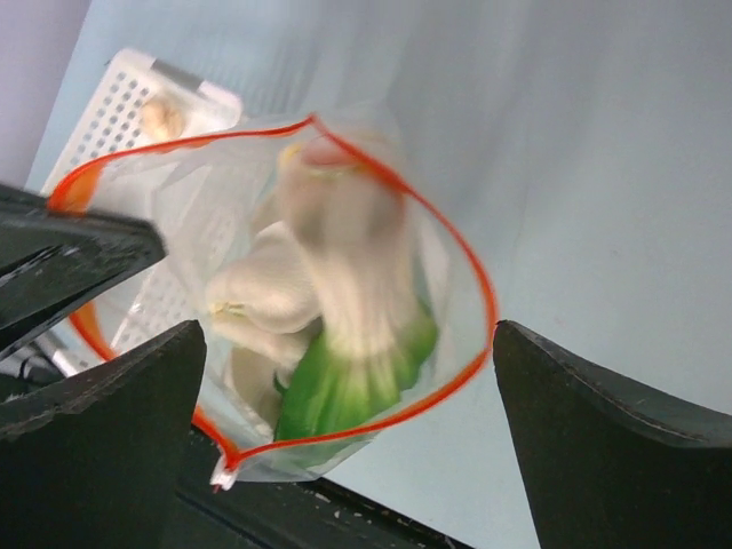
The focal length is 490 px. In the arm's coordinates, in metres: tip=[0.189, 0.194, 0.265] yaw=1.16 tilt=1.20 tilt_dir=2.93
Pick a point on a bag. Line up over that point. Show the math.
Bag: pixel (324, 273)
Spot straight below the gripper: (507, 377)
Offset right in the image ≈ -0.027 m
Offset up in the image ≈ 0.031 m
Image right, in the arm's axes = (cos(yaw), sin(yaw)) = (cos(1.16), sin(1.16)) = (0.399, 0.917)
Image up, in the arm's axes = (-sin(yaw), cos(yaw)) = (-0.917, 0.399)
Move = offset right × image right + offset up × image up = -0.027 × (0.399, 0.917) + 0.031 × (-0.917, 0.399) = (-0.039, -0.012) m
Goal = tip + move = (0.189, 0.194) + (-0.039, -0.012) = (0.150, 0.182) m
Length of the move = √((-0.039)² + (-0.012)²) = 0.041 m
Lined up to begin with (within 0.02 m)? 0.041 ≥ 0.02, so no
